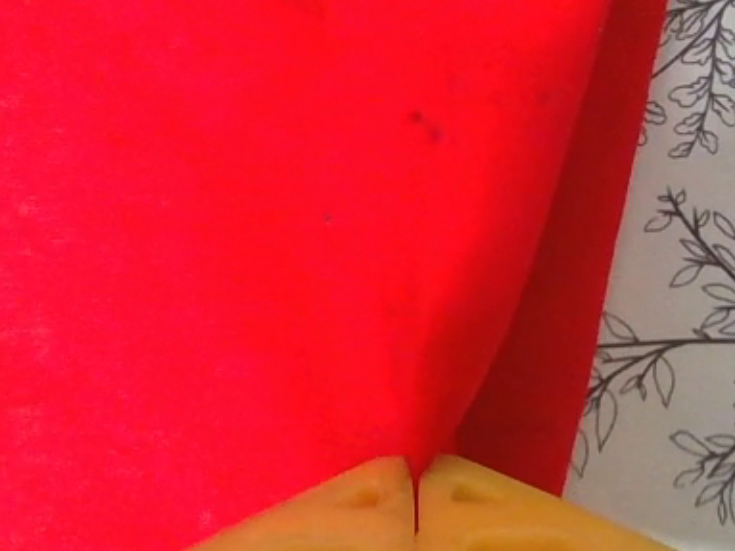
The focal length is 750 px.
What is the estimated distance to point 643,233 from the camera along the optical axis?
105 millimetres

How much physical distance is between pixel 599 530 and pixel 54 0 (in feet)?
0.34

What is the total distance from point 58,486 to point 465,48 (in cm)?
9.4

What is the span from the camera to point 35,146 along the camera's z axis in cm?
11.6

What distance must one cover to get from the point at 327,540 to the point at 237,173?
0.182ft

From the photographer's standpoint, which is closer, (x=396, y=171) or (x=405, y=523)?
(x=405, y=523)

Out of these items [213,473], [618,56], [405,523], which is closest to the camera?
[405,523]

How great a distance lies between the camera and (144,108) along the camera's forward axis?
0.11 metres

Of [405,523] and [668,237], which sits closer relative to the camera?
[405,523]

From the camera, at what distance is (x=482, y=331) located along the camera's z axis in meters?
0.10

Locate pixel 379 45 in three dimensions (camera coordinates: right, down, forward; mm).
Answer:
(2, -32, 100)

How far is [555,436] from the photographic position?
110mm

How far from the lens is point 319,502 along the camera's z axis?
81mm

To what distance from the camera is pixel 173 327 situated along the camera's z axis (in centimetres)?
11.6

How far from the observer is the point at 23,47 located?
11.3 centimetres

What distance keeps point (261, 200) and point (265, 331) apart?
19 mm

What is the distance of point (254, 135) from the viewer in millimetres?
107

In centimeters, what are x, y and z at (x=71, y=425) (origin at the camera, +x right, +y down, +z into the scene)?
(-4.7, 2.3, 12.3)

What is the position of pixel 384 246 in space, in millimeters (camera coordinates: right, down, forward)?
(3, -4, 105)

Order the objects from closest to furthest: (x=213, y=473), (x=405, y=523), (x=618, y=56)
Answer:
(x=405, y=523), (x=618, y=56), (x=213, y=473)

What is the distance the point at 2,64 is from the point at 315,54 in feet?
0.16

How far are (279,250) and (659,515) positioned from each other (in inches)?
2.65
